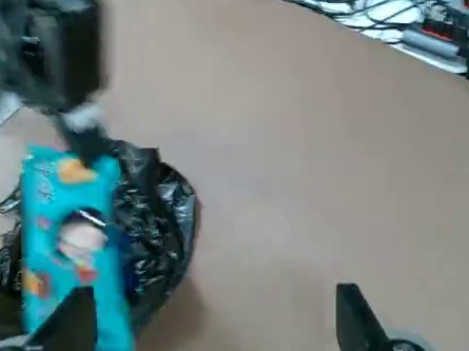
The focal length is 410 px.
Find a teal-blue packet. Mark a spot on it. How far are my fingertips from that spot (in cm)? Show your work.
Where the fingertips would meet: at (219, 287), depth ≈ 15.6 cm
Teal-blue packet: at (70, 248), depth ≈ 40.5 cm
Forward = object depth - fingertip depth = 40.5 - 15.6 = 24.9 cm
Right of the fingertips ≈ -16.2 cm
Down from the fingertips ≈ 4.9 cm
Straight-line distance = √(forward² + right² + down²) = √(24.9² + (-16.2)² + 4.9²) = 30.1 cm
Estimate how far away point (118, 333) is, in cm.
42.3
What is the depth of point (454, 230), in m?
0.53
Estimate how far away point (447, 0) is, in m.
0.70
